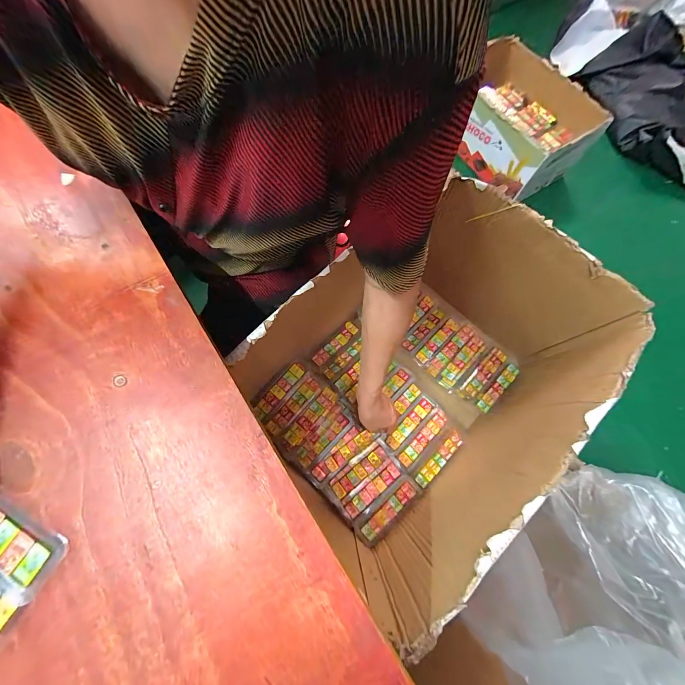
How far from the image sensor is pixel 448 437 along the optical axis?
0.569 m

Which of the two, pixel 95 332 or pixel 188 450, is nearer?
pixel 188 450

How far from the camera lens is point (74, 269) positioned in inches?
12.57

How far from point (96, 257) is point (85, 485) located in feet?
0.772

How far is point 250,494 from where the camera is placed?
257 mm

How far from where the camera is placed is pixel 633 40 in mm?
1366

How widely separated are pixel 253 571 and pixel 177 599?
0.198 feet

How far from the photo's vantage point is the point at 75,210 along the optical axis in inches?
13.52

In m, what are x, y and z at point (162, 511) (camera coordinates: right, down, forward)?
(-0.154, 0.144, 0.249)

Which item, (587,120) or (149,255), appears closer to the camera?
(149,255)

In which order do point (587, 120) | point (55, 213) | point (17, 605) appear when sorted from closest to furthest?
point (17, 605)
point (55, 213)
point (587, 120)

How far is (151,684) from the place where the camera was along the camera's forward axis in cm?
21.6

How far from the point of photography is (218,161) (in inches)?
8.69

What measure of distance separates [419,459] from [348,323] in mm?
310

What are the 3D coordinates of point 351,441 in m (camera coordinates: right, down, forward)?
(0.018, 0.194, 0.567)

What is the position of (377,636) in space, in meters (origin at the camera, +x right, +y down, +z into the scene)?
(0.027, 0.229, 0.227)

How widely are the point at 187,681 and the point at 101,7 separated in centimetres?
43.8

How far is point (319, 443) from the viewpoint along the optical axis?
55.4 centimetres

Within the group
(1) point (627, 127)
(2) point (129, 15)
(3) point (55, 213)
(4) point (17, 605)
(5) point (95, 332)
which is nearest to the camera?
(2) point (129, 15)

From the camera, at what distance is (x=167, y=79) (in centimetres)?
18.7

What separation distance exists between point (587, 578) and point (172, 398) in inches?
27.52

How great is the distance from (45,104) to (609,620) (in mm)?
885

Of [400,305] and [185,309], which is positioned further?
[400,305]
